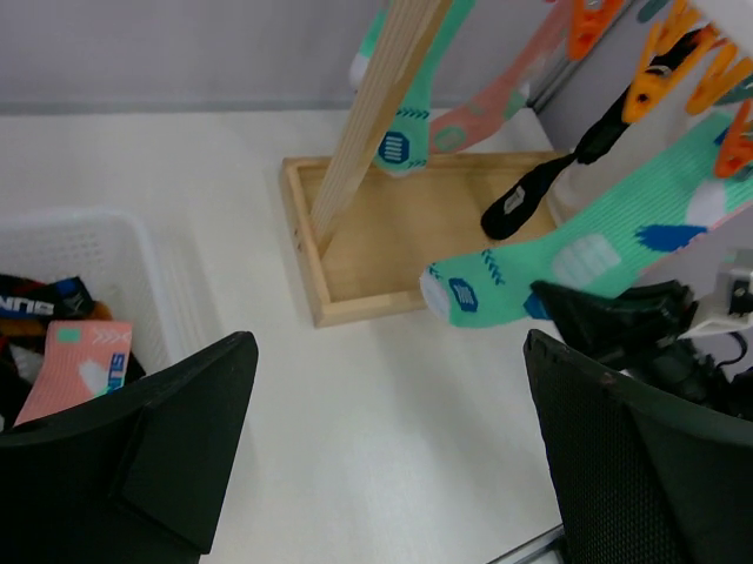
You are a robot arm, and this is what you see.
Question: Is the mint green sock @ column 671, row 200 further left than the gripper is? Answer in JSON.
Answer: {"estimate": false}

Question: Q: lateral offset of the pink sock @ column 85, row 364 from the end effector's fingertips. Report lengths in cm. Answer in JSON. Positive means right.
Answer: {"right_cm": -30.9}

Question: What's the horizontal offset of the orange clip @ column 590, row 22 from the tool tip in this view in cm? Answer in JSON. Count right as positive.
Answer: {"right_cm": 12.7}

